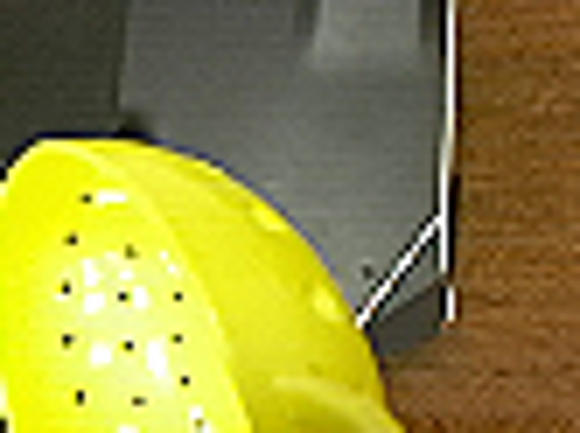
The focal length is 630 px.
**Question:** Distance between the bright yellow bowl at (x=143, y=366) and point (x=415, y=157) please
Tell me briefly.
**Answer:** It's about 259 millimetres.

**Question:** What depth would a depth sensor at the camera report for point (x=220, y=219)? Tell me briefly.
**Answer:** About 143 millimetres.

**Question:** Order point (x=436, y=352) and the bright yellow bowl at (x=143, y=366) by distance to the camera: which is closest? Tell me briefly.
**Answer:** the bright yellow bowl at (x=143, y=366)

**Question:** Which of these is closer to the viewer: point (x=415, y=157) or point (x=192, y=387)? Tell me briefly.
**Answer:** Point (x=192, y=387).

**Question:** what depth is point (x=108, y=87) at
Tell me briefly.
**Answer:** About 486 millimetres from the camera.

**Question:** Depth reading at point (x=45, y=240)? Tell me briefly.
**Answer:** That's 206 millimetres.

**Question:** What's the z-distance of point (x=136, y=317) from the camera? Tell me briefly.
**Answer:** Depth: 210 millimetres.

